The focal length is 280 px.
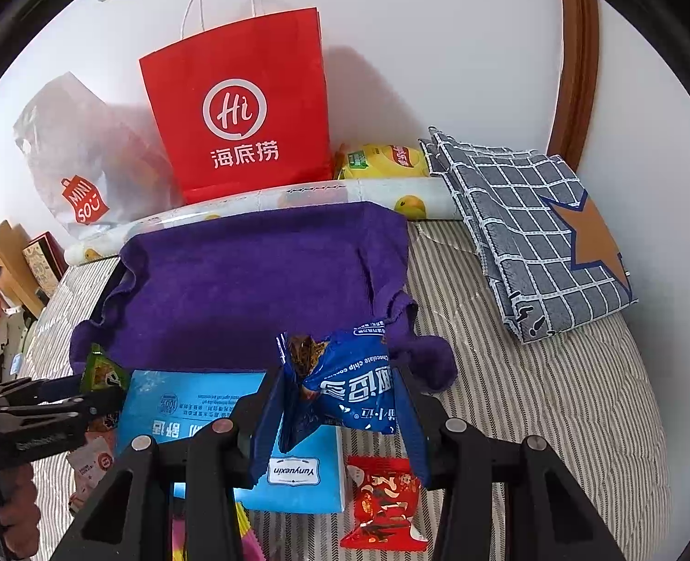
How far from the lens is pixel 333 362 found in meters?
0.112

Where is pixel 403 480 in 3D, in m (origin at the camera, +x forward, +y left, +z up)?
(0.146, -0.039, -0.127)

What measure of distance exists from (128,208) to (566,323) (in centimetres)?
57.7

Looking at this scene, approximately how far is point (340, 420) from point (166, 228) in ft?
1.132

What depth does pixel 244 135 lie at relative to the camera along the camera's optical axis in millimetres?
311

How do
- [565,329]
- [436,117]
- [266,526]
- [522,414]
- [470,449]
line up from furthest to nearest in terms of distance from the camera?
[436,117] > [565,329] > [522,414] > [266,526] > [470,449]

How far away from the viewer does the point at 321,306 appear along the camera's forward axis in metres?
0.261

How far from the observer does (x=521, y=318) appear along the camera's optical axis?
0.219 metres

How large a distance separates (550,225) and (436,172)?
17.8 cm

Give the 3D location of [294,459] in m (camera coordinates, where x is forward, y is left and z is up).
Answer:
(0.125, 0.026, -0.093)

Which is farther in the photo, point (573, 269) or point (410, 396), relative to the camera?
point (573, 269)

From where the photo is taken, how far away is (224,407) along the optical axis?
0.469 ft

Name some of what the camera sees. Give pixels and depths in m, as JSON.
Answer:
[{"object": "rolled fruit-print mat", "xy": [296, 196], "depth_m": 0.328}, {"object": "checked grey cloth", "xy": [535, 228], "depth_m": 0.294}, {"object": "blue cookie packet", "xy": [347, 380], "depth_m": 0.106}, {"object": "yellow chip bag", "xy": [384, 162], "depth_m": 0.389}, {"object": "blue tissue pack", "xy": [191, 408], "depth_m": 0.141}, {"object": "red snack packet", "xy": [384, 500], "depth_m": 0.136}]

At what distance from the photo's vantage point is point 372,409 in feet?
0.333

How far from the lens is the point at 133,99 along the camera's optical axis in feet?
1.038

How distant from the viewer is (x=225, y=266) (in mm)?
307

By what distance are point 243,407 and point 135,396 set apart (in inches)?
5.33

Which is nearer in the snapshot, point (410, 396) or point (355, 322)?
point (410, 396)
